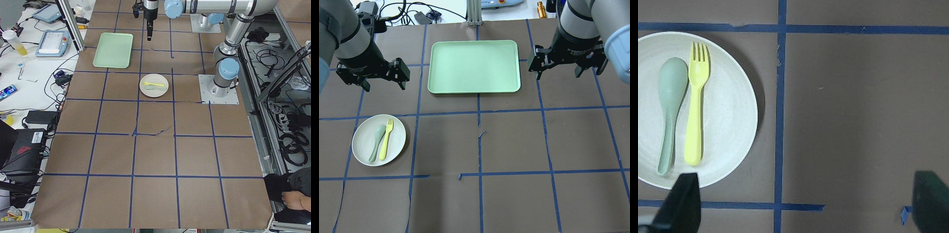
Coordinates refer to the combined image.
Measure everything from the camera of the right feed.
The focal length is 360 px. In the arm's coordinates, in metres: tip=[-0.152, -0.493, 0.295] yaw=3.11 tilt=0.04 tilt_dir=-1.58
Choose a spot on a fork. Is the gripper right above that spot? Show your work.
Fork: at (694, 104)
Going straight down, the gripper lands at: (794, 88)
Error right in the image ≈ -0.125 m
Error up in the image ≈ -0.016 m
Image right, in the arm's axes = (cos(yaw), sin(yaw)) = (cos(3.11), sin(3.11)) = (-1.000, 0.032)
Image up, in the arm's axes = (-sin(yaw), cos(yaw)) = (-0.032, -1.000)
Move = error right × image right + error up × image up = -0.125 × (-1.000, 0.032) + (-0.016) × (-0.032, -1.000) = (0.126, 0.012) m
Goal = tip + move = (-0.152, -0.493) + (0.126, 0.012) = (-0.026, -0.481) m
Length of the move = √(0.126² + 0.012²) = 0.127 m
Lined up (within 0.02 m)? 0.127 ≥ 0.02, so no
